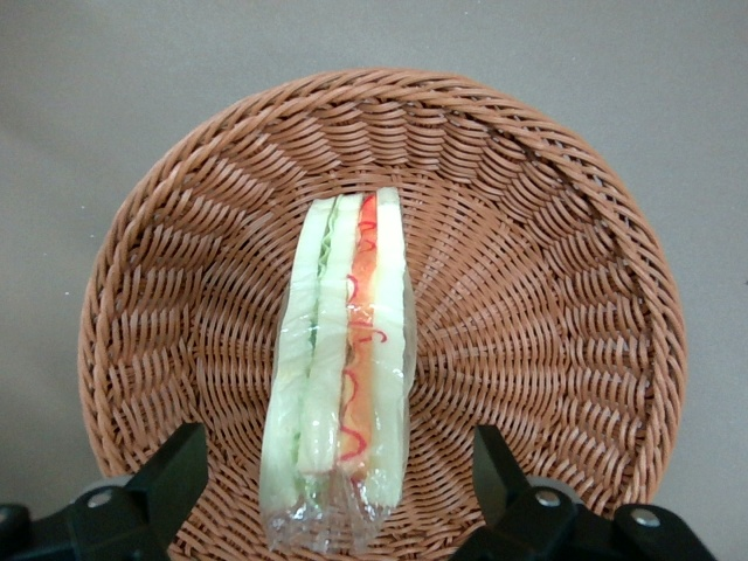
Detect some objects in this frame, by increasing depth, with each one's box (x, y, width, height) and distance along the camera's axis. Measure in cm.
- wrapped sandwich: [259, 188, 156, 364]; 14.8 cm
- brown wicker basket: [79, 69, 607, 491]; 25.3 cm

